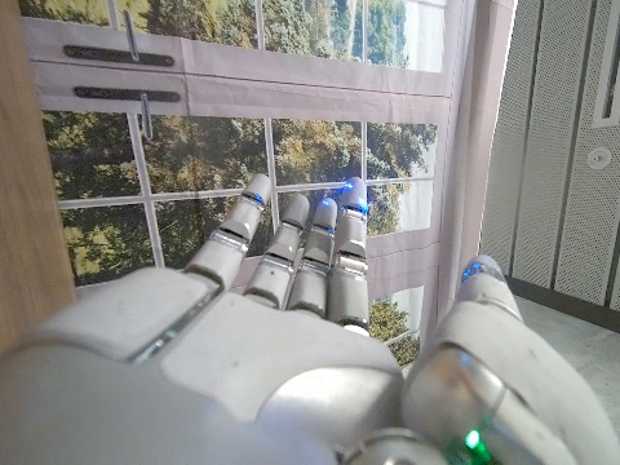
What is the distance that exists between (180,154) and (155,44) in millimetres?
141

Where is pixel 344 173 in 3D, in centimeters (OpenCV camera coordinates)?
(7.4, -11.2, 59.9)

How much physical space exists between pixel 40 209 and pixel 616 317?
5.144ft

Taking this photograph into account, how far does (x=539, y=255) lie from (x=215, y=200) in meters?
1.346

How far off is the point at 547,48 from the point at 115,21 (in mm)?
1449

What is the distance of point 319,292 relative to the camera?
4.67 inches

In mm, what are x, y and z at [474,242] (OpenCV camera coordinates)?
(454, 25, 741)

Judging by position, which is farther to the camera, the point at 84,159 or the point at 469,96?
the point at 469,96

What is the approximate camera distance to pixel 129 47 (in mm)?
452

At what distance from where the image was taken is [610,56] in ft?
2.956

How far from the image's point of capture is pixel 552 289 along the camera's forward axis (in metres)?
1.118

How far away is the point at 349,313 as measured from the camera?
106 mm

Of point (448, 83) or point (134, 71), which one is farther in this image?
point (448, 83)

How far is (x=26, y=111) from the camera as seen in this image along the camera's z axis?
0.401 m

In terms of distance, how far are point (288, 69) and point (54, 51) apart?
309 mm

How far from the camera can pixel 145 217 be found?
49.7cm

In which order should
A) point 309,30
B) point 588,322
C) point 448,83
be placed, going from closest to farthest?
1. point 309,30
2. point 448,83
3. point 588,322

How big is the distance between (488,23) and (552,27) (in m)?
0.800

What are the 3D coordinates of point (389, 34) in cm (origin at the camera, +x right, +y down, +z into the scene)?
(16.0, -36.2, 56.8)

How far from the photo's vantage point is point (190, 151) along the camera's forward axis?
0.501 metres

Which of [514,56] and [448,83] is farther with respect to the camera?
[514,56]

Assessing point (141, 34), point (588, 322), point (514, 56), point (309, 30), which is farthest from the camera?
point (514, 56)

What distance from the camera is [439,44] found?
60.5 centimetres
